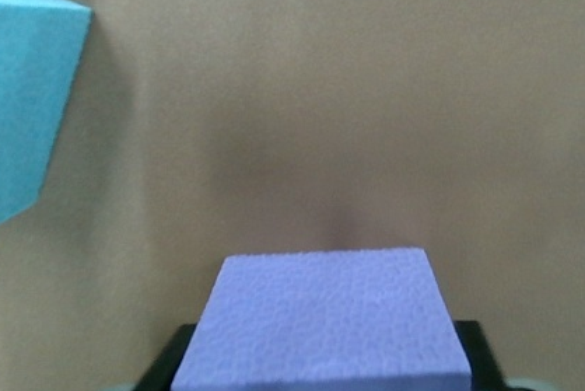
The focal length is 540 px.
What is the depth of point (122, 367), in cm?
16.7
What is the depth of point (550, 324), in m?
0.177
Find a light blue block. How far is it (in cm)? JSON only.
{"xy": [0, 42], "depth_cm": 11.3}
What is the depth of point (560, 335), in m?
0.178
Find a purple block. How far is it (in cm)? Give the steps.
Location: (323, 369)
Edges: (182, 363), (468, 363)
Size in pixels = 468 - 182 = 286 px
Real size ≈ 5.9 cm
Depth = focal length · real size / size in pixels = 540 · 5.9 / 286 = 11.1 cm
